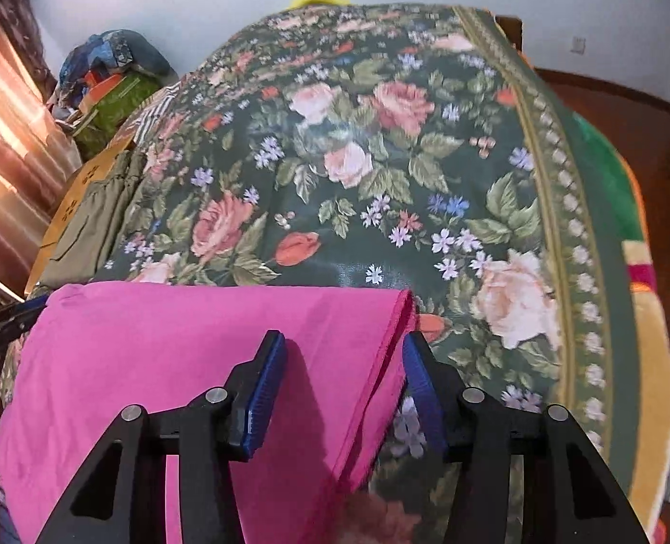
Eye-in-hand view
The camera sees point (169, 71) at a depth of 119.6 centimetres.
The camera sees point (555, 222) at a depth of 14.7 centimetres.
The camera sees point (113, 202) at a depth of 29.1 centimetres.
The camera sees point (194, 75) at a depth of 48.4 centimetres.
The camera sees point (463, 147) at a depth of 18.1 centimetres.
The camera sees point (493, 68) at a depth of 18.9 centimetres.
